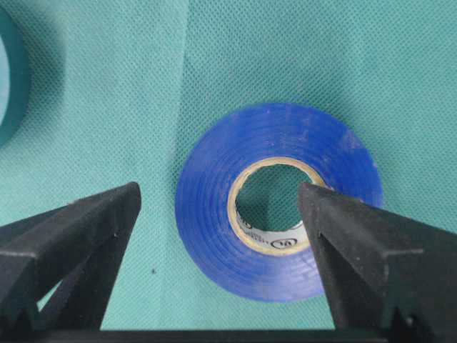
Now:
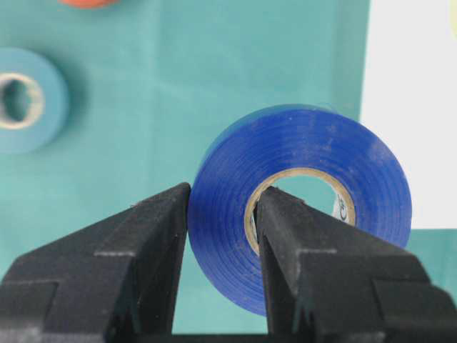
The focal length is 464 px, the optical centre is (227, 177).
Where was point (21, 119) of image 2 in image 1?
out of view
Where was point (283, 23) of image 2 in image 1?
out of view
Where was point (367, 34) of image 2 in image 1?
out of view
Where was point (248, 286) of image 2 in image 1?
moved
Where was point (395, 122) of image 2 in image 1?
out of view
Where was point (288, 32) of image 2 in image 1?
out of view
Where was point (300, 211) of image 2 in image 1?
on the gripper
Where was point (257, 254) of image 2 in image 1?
moved
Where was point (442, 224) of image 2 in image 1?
out of view
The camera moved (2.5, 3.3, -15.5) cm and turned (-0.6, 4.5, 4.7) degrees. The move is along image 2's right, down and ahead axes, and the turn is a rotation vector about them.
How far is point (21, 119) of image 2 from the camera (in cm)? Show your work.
Match in image 1: out of view, so can't triangulate
Depth by eye ≈ 31.7 cm
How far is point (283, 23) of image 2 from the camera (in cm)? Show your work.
Match in image 1: out of view, so can't triangulate
Depth by eye ≈ 32.0 cm
